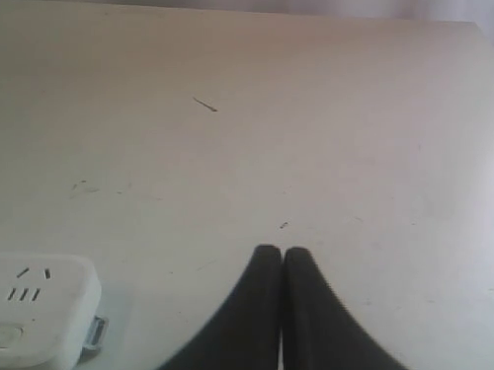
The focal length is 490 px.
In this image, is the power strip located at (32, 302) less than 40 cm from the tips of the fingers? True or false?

true

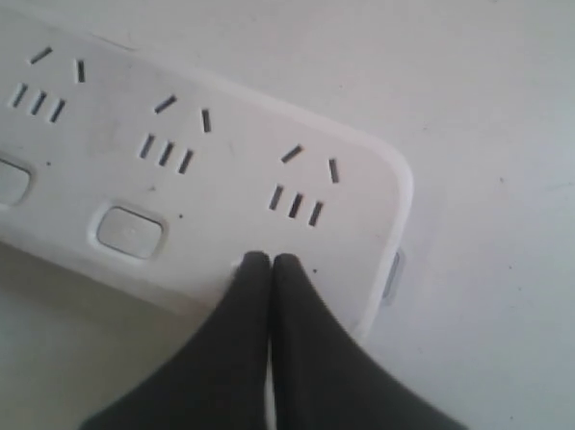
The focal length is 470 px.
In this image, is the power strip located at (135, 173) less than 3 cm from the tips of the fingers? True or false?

false

